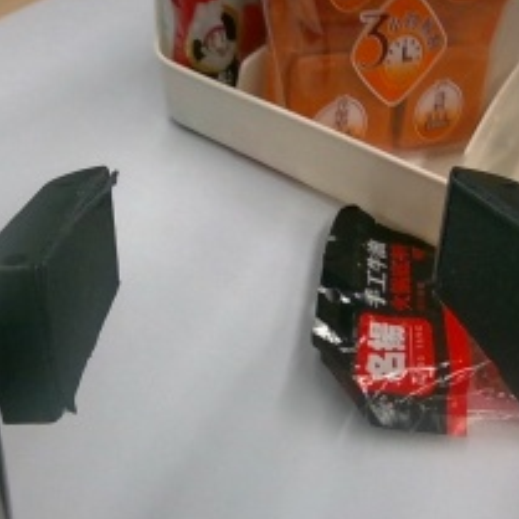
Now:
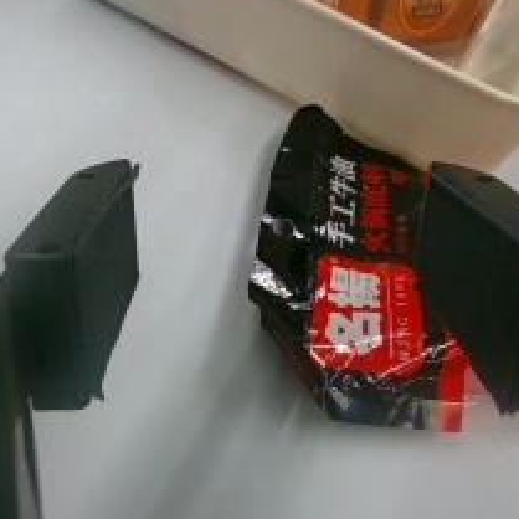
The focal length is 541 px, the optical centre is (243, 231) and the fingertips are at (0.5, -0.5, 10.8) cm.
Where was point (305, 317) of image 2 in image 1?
[352, 357]
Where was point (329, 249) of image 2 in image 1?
[367, 309]
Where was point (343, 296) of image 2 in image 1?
[378, 342]
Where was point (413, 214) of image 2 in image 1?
[429, 281]
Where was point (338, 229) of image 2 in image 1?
[374, 294]
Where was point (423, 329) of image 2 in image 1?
[435, 363]
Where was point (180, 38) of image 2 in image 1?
[252, 157]
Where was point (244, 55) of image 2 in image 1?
[299, 169]
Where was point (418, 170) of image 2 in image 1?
[433, 246]
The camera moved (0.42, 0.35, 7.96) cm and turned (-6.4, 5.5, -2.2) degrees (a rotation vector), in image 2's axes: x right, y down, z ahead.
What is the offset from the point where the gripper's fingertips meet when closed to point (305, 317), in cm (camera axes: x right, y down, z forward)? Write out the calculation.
Match in image 1: (352, 357)
Lens distortion: small
Without the rotation = (352, 357) rotated by (6.4, -5.5, 2.2) degrees = (294, 296)
Shift in y = 296 - 317 = -21 px
Pixels from centre = 296 - 231 = 65 px
Depth = (focal length · move down - pixels from centre · move ahead) / shift = (541 · 0.35 - 65 · 7.96) / (-21) = (189.35 - 517.4) / (-21) = -328.05 / (-21) = 15.6 cm
Right of the camera = (x - centre x) · depth / focal length = (305 - 243) · 15.6 / 541 = 1.8 cm
Down from the camera = (y - centre y) · depth / focal length = (317 - 231) · 15.6 / 541 = 2.5 cm
From the fingertips = (right, down, depth) - fingertips = (1.8, 2.5, 15.6) - (0.5, -0.5, 10.8) = (1.3, 3.0, 4.8) cm
Between the fingers? no
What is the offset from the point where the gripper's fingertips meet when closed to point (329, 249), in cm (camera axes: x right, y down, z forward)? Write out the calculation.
Match in image 1: (367, 309)
Lens distortion: small
Without the rotation = (367, 309) rotated by (6.4, -5.5, 2.2) degrees = (311, 251)
Shift in x = 311 - 329 = -18 px
Pixels from centre = 311 - 243 = 68 px
Depth = (focal length · move right - pixels from centre · move ahead) / shift = (541 · 0.42 - 68 · 7.96) / (-18) = (227.22 - 541.28) / (-18) = -314.06 / (-18) = 17.4 cm
Right of the camera = (x - centre x) · depth / focal length = (329 - 243) · 17.4 / 541 = 2.8 cm
Down from the camera = (y - centre y) · depth / focal length = (249 - 231) · 17.4 / 541 = 0.6 cm
From the fingertips = (right, down, depth) - fingertips = (2.8, 0.6, 17.4) - (0.5, -0.5, 10.8) = (2.3, 1.1, 6.6) cm
Between the fingers? no
